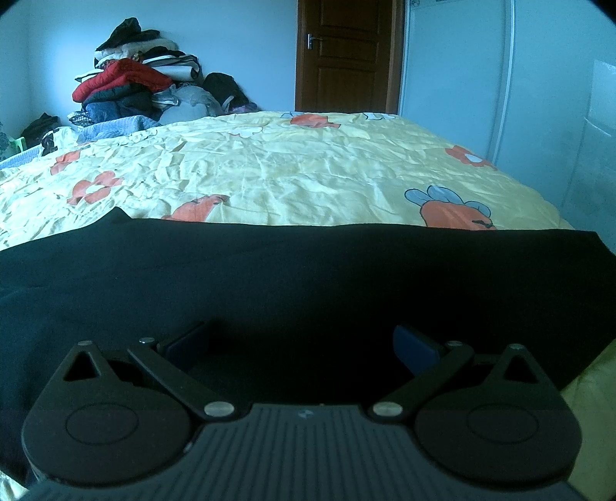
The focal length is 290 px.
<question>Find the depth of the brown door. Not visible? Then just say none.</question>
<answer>200.0 centimetres.</answer>
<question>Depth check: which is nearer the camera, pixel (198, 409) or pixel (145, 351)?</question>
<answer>Pixel (198, 409).</answer>
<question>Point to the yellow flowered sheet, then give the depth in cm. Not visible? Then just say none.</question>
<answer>(277, 170), 33.2 centimetres</answer>
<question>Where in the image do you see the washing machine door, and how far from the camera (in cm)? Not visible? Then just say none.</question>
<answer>none</answer>
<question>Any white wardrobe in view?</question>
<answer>Yes.</answer>
